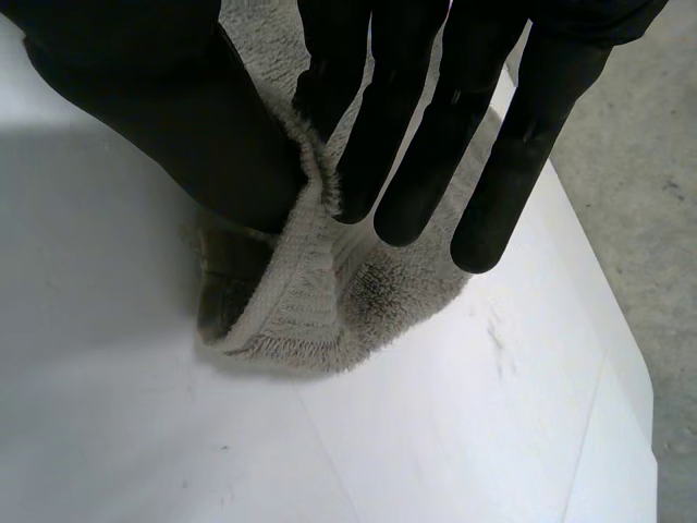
does the spot at pixel x=83, y=148 sit closer to the lens than the spot at pixel x=595, y=254 does
yes

Tell me which of the spot at pixel x=209, y=279 and the spot at pixel x=451, y=332 is more distant from the lens.
That would be the spot at pixel x=451, y=332.

How far from the camera would you say the spot at pixel x=370, y=351 is?
179 millimetres or so.

How far from the spot at pixel x=83, y=148 is the spot at pixel x=595, y=254?
I'd say 624 millimetres.

I'd like the distance from the camera to the spot at pixel x=223, y=473.
124 millimetres or so.

